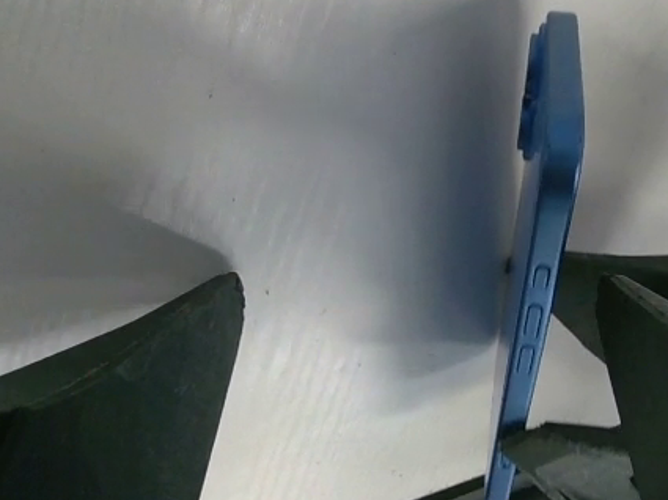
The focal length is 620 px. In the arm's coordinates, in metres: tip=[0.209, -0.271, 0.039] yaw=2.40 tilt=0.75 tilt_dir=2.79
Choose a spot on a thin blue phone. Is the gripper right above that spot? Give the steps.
Thin blue phone: at (527, 307)
Going straight down, the gripper lands at: (349, 232)
Error right in the picture ≈ 0.008 m
Error up in the picture ≈ 0.009 m (as if seen from straight overhead; perspective puts the point's pixel below the landing spot)
Picture right, in the arm's axes = (cos(yaw), sin(yaw)) = (cos(2.40), sin(2.40)) = (-0.737, 0.675)
Picture up, in the arm's axes = (-sin(yaw), cos(yaw)) = (-0.675, -0.737)
Move = error right * picture right + error up * picture up = 0.008 * (-0.737, 0.675) + 0.009 * (-0.675, -0.737) = (-0.012, -0.001) m
Target = tip + move = (0.209, -0.271) + (-0.012, -0.001) = (0.197, -0.272) m
Distance to move = sqrt((-0.012)^2 + (-0.001)^2) = 0.012 m
Lined up (within 0.02 m)? 0.012 < 0.02, so yes
